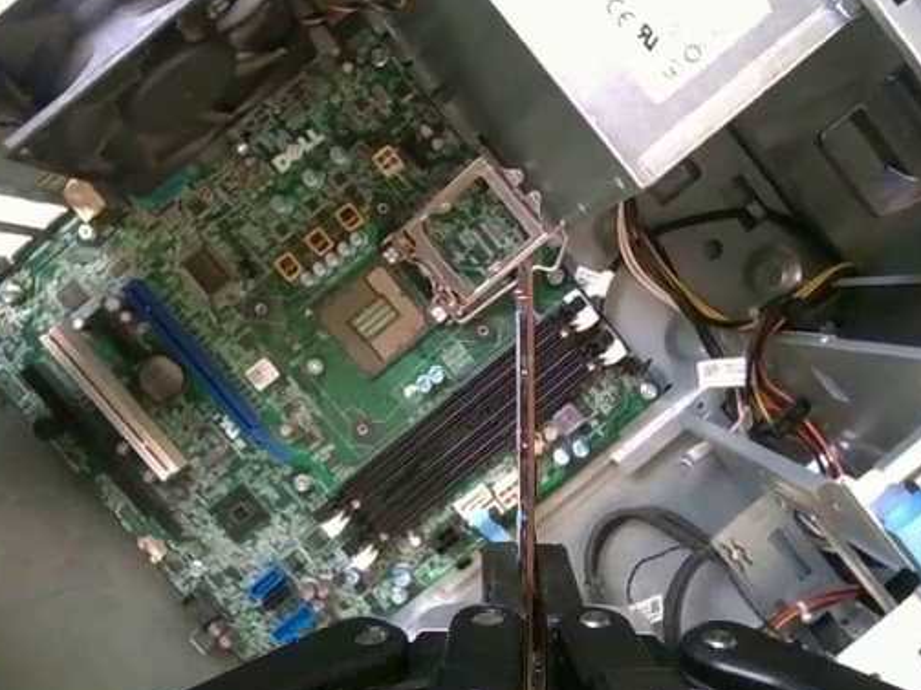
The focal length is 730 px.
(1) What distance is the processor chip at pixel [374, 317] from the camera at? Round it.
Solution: Maybe 14 inches.
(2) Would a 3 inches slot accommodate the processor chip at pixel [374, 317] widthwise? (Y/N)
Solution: Y
